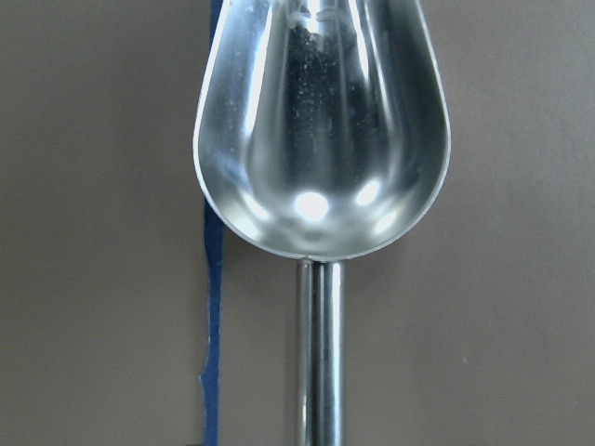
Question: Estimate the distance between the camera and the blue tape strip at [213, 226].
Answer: Around 21.0 centimetres

